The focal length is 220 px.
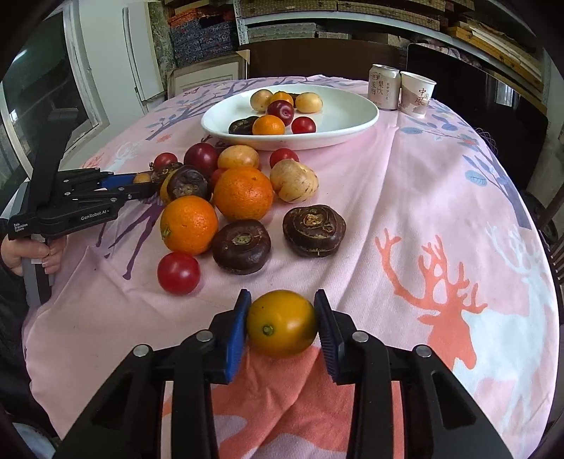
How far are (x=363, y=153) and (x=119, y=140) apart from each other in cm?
53.8

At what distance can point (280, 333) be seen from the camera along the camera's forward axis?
0.310 ft

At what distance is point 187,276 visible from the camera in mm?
130

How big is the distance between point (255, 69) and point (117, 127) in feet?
3.108

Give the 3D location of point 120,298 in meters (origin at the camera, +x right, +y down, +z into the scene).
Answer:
(-0.136, 0.048, 0.139)

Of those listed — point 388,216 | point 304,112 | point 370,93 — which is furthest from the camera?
point 370,93

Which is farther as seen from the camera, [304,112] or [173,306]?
[304,112]

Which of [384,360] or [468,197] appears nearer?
[384,360]

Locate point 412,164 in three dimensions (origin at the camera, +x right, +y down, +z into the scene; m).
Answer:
(0.150, -0.089, 0.209)

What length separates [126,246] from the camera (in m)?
0.177

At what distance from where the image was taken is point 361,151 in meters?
0.234

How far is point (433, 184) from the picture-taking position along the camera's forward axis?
18.1 centimetres

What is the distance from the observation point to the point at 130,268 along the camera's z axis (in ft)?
0.524

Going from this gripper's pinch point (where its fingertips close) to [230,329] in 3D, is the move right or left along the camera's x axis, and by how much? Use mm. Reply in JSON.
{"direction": "left", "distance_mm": 24}

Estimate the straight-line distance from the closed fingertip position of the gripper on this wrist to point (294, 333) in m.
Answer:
0.035

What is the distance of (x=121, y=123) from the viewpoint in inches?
38.05

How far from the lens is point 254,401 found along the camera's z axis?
96 mm

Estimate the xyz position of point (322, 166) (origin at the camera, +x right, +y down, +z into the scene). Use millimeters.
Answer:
(42, -79, 220)

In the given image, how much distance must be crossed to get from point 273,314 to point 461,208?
0.205 meters

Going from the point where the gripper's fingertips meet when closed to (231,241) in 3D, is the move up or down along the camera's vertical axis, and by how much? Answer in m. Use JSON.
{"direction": "up", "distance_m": 0.036}

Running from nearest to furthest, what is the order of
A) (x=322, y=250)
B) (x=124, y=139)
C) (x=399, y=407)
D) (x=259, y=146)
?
(x=399, y=407), (x=322, y=250), (x=259, y=146), (x=124, y=139)

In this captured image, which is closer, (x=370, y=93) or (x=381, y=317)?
(x=381, y=317)

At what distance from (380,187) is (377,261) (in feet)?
0.278

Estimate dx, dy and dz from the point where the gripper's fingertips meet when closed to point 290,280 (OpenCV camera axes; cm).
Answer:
(0.4, -1.1, 1.3)

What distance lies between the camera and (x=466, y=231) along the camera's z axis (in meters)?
0.147

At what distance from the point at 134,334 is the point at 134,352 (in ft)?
0.262
